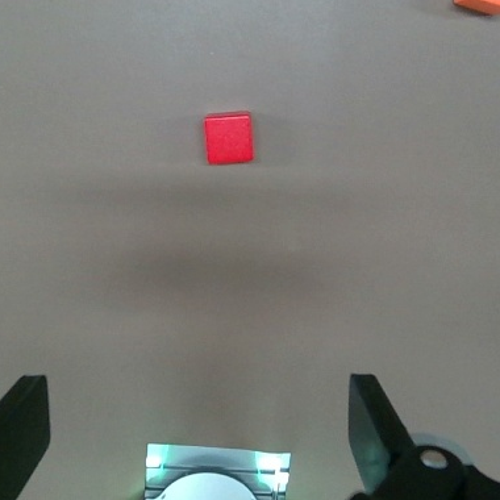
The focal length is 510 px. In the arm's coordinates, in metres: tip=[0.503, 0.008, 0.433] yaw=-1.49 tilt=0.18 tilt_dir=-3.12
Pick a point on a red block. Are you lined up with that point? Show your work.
Red block: pixel (229, 138)
Going straight down, the gripper lands at: (225, 152)
Error right in the picture ~ 0.005 m
Error up in the picture ~ 0.015 m
Picture right, in the arm's axes = (cos(yaw), sin(yaw)) = (cos(-1.49), sin(-1.49)) = (0.081, -0.997)
Picture up, in the arm's axes = (-sin(yaw), cos(yaw)) = (0.997, 0.081)
Move = error right * picture right + error up * picture up = 0.005 * (0.081, -0.997) + 0.015 * (0.997, 0.081) = (0.015, -0.004) m
New position = tip + move = (0.503, 0.008) + (0.015, -0.004) = (0.518, 0.004) m
Length of the move = sqrt(0.015**2 + (-0.004)**2) = 0.016 m
Lined up (within 0.02 m)? 0.016 < 0.02, so yes
